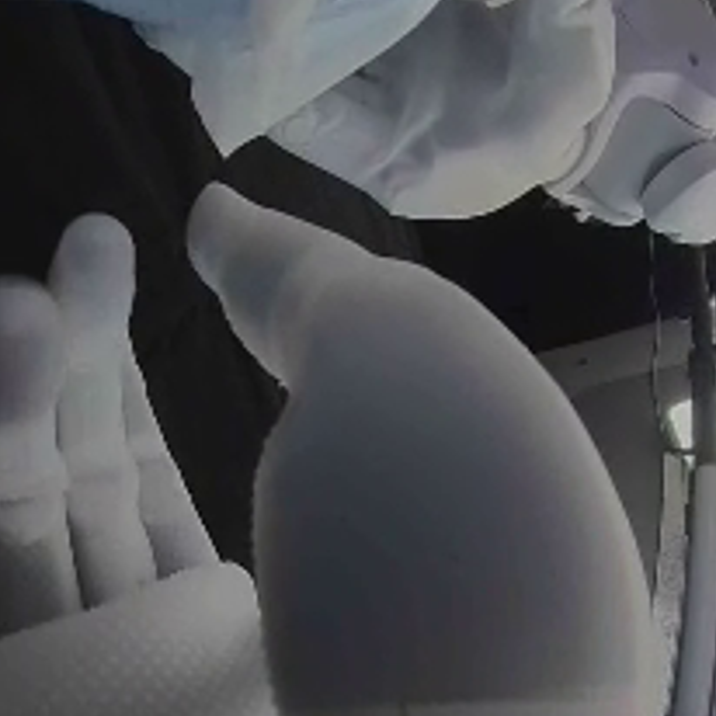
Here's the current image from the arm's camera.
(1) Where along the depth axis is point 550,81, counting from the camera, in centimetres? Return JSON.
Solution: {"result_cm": 16.9}
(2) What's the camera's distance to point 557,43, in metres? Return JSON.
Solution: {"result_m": 0.156}
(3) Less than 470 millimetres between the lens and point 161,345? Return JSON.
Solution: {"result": false}
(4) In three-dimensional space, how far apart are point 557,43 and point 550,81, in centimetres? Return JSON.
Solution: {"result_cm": 1.5}
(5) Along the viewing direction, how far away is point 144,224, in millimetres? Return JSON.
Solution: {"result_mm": 701}
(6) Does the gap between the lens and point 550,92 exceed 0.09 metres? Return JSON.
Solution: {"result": true}
